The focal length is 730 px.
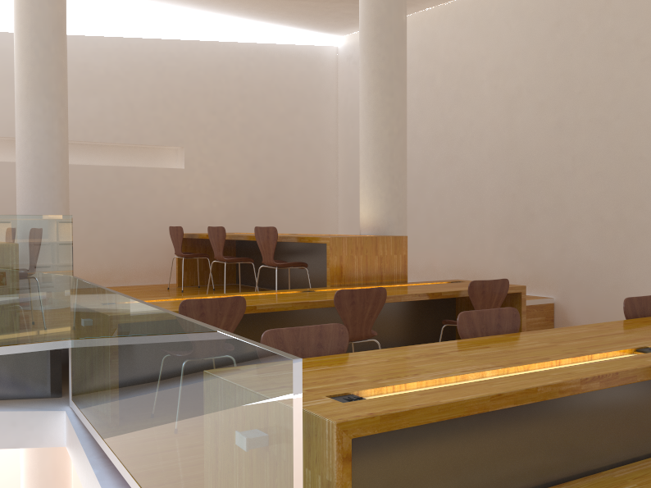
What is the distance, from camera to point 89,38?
26.6 ft

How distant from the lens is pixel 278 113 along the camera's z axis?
9.43m

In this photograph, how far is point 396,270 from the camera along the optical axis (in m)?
5.89

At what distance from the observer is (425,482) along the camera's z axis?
1.95 meters

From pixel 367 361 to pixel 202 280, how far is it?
6.00 metres

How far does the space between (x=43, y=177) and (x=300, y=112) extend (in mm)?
4253

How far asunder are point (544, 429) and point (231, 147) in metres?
7.33

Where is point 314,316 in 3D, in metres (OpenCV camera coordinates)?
(-0.08, 0.54, 5.41)

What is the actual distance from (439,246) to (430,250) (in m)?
0.17

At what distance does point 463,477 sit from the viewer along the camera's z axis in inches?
79.8

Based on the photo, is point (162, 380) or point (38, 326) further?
point (38, 326)

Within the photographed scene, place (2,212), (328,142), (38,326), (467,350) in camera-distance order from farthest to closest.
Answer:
(328,142) > (2,212) > (38,326) > (467,350)

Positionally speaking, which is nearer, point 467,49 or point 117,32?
point 467,49

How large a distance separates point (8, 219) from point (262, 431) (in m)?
3.00

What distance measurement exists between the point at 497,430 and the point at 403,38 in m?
4.95

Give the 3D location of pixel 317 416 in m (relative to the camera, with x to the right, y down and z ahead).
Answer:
(-0.02, 0.44, 1.84)

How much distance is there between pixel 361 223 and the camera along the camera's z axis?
6532 mm

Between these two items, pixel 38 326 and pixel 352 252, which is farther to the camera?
pixel 352 252

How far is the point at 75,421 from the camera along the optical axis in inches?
169

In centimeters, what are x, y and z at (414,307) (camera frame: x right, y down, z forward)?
(72, 52, 594)

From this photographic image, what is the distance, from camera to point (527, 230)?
7177 mm

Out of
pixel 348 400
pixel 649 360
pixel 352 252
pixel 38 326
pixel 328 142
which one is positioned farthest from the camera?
pixel 328 142

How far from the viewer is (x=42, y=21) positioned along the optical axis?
237 inches
